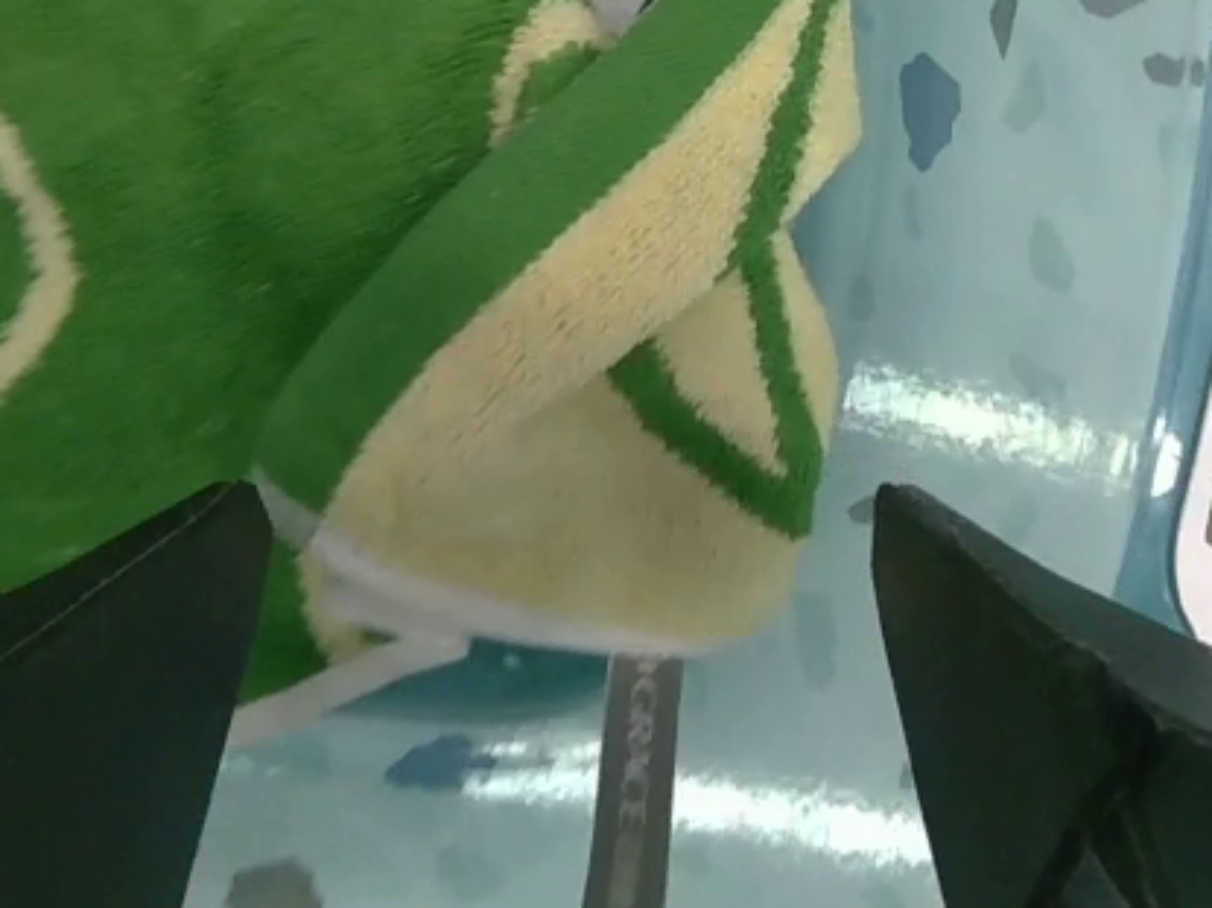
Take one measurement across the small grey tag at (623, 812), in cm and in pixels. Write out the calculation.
Actual size: about 1.4 cm
Edges: (597, 809), (670, 818)
Size in pixels = sqrt((670 - 597)^2 + (818 - 809)^2) = 74 px
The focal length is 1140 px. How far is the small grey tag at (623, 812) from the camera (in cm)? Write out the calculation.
Depth = focal length * actual size / size in pixels = 1140 * 1.4 / 74 = 21.6 cm
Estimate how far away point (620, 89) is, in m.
0.162
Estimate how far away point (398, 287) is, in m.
0.158
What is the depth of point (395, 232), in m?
0.172
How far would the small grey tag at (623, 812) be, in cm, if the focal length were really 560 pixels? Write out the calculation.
Depth = focal length * actual size / size in pixels = 560 * 1.4 / 74 = 10.6 cm
